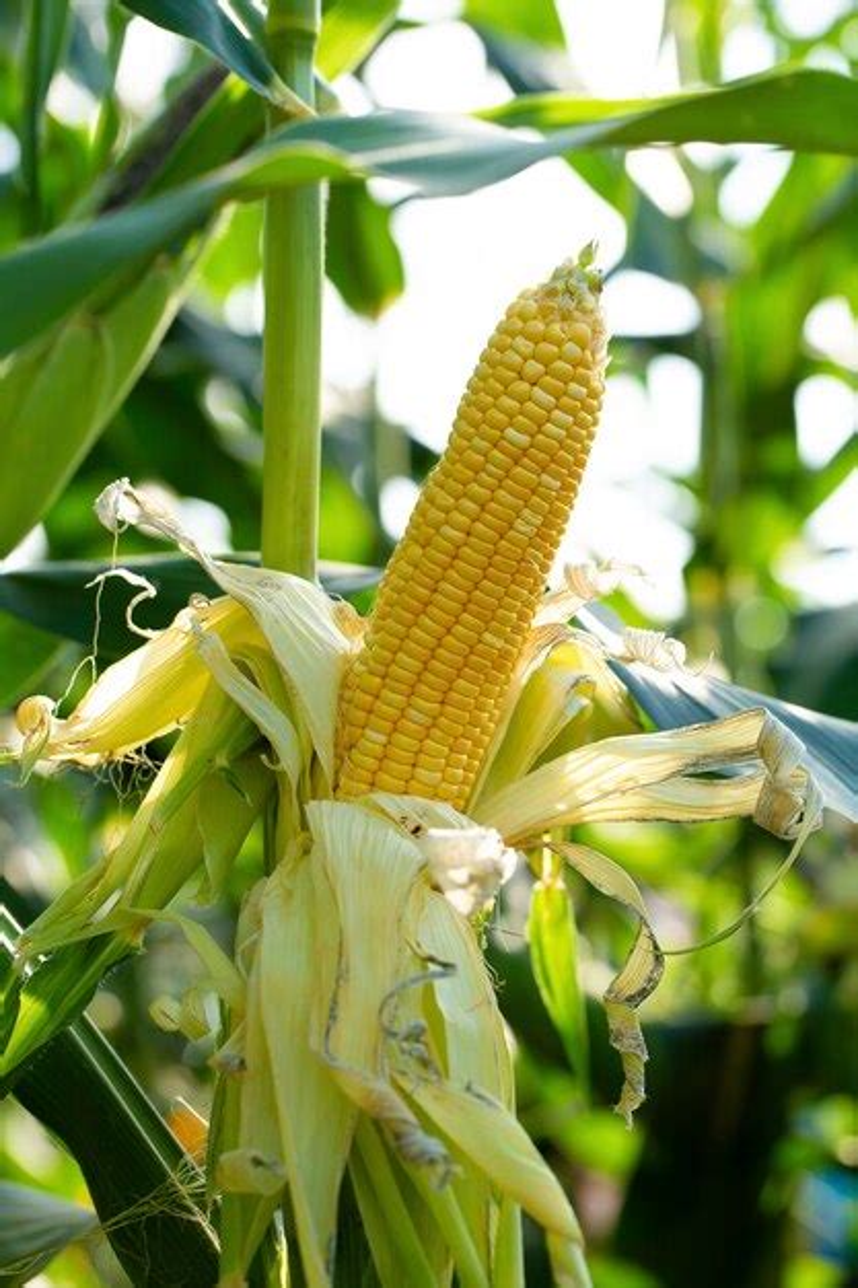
Operator: In terms of distance to the camera, which is greater: the green corn leaf at (x=560, y=970) or the dried husk leaf at (x=647, y=768)?
1. the green corn leaf
2. the dried husk leaf
Robot: 1
Operator: Tell me the distance between the camera and pixel (x=383, y=996).
1. 14.6in
2. 28.3in
Robot: 2
Operator: Estimate depth: pixel (x=642, y=780).
1. 17.7in
2. 55.9in
3. 31.5in
Robot: 3
Operator: Distance of pixel (x=299, y=377) from the lens?
1. 20.5in
2. 31.9in
Robot: 2
Operator: Distance from the dried husk leaf at (x=647, y=768) to the green corn leaf at (x=560, y=970)?
1. 6.3in
2. 3.0in
Robot: 1
Operator: How far off is pixel (x=299, y=377) from pixel (x=260, y=636)?
1. 18.3in
2. 9.9in
3. 5.3in
4. 2.9in
Robot: 4
